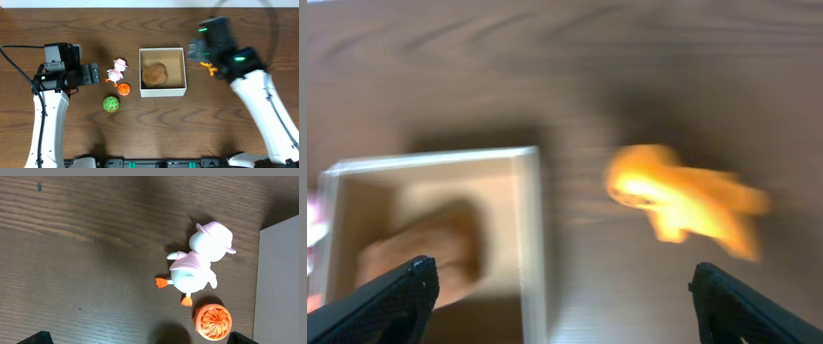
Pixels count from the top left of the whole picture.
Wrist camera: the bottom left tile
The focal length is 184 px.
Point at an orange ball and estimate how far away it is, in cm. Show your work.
Location: (213, 321)
Opposite edges: (193, 322), (232, 322)
Span in pixels = 232 − 193 = 39 px
Actual span ≈ 5.4 cm
Depth = focal length × actual span / span in pixels = 184 × 5.4 / 39 = 25.5 cm
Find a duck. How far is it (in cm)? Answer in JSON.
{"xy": [197, 265], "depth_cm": 23.8}
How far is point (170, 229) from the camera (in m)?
0.29
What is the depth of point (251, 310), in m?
0.29
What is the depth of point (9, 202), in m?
0.27
